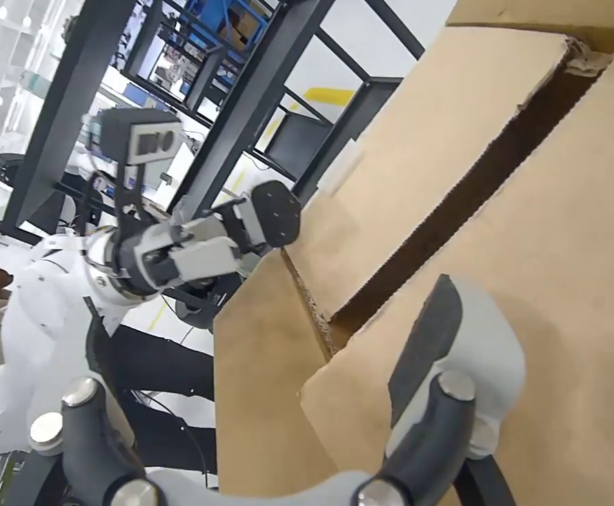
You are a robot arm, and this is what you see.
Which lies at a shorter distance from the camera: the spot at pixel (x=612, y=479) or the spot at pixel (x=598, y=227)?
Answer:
spot at pixel (x=612, y=479)
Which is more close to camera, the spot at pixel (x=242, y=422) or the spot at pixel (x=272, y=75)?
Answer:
spot at pixel (x=242, y=422)
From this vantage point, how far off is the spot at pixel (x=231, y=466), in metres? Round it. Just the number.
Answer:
0.23
